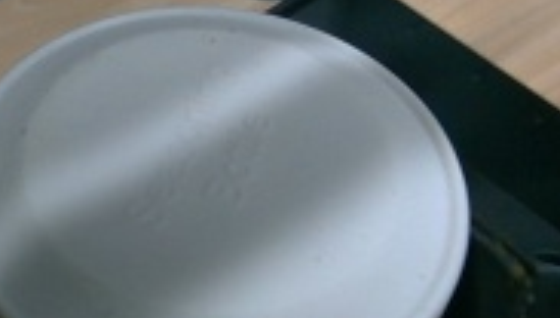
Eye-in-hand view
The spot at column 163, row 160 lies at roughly 3.0 in from the camera.
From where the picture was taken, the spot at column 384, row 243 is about 3.0 in away.
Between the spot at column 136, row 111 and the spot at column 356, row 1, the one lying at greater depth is the spot at column 356, row 1.
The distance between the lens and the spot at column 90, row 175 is 2.9 in.
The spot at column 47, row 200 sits 2.8 in from the camera.
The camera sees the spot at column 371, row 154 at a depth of 3.3 in.
